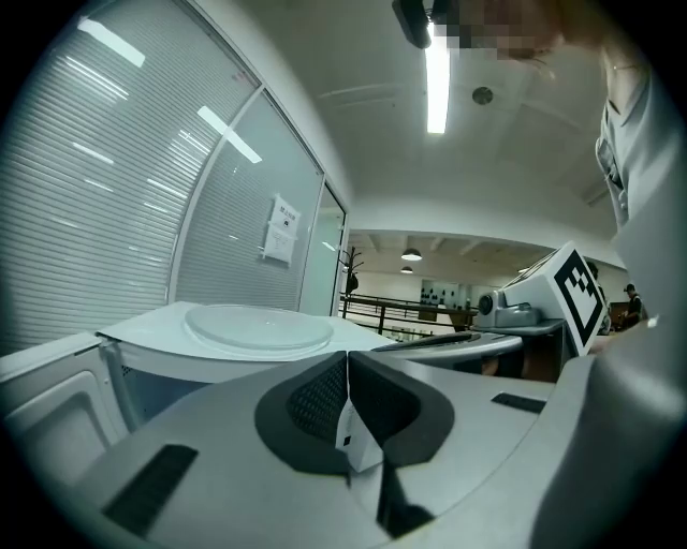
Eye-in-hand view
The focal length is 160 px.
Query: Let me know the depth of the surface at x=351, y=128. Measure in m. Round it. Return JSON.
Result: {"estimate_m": 2.0}
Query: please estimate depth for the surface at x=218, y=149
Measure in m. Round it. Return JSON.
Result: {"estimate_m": 0.6}
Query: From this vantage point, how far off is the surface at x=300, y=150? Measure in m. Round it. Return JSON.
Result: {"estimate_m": 1.2}
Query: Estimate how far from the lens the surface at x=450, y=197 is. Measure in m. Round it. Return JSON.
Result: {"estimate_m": 2.1}
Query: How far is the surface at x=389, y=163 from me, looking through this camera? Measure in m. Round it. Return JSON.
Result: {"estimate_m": 2.5}
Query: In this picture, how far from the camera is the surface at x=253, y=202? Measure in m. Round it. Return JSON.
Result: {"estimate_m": 0.9}
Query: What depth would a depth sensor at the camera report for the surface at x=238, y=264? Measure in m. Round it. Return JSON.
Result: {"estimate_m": 0.8}
